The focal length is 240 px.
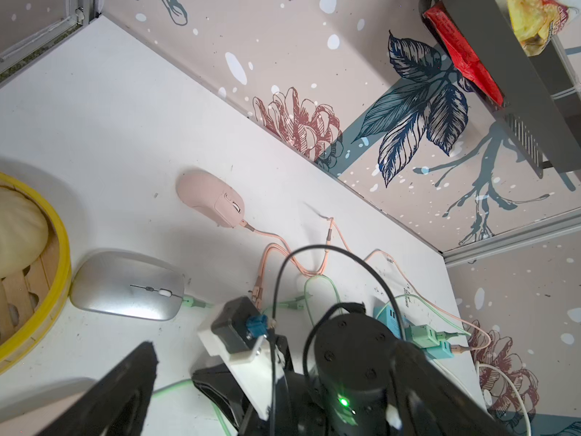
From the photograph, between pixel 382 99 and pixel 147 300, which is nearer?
pixel 147 300

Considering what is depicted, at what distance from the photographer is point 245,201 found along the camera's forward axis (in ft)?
1.425

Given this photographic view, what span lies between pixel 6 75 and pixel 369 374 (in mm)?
551

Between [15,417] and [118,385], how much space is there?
0.236 m

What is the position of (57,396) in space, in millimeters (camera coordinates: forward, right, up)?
(205, -208, -149)

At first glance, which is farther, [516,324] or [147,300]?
[516,324]

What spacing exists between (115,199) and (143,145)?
0.315 ft

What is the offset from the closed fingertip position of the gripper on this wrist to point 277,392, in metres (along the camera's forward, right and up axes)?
(0.127, -0.005, -0.098)

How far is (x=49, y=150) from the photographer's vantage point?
0.270m

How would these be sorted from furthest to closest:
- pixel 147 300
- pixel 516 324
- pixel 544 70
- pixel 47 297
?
1. pixel 516 324
2. pixel 544 70
3. pixel 147 300
4. pixel 47 297

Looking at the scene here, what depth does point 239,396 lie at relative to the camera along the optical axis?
0.226 metres

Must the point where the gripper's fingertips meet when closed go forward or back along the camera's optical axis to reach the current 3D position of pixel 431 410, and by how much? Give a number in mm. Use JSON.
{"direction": "back", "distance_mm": 19}

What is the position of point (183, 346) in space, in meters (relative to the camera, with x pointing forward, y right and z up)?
(0.284, -0.128, -0.143)

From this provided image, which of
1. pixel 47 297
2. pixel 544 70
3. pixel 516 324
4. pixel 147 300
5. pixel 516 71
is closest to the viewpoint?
pixel 47 297

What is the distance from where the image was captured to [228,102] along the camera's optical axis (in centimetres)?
55.1

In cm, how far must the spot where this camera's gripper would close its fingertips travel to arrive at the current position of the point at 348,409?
10.1

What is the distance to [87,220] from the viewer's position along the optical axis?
0.883 ft

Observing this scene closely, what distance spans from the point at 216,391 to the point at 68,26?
23.10 inches

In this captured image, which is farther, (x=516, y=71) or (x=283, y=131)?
(x=283, y=131)

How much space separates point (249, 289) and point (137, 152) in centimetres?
25.2

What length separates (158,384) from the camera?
10.06 inches

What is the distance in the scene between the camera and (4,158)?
0.788 feet

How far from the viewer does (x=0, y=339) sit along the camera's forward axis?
0.584ft

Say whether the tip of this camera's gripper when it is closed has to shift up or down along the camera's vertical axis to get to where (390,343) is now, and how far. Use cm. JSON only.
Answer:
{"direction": "down", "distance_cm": 3.2}

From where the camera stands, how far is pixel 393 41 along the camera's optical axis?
46.0 cm

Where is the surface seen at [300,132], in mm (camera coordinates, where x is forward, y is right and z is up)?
(608, 23, 200)

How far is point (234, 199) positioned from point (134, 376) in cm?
31.6
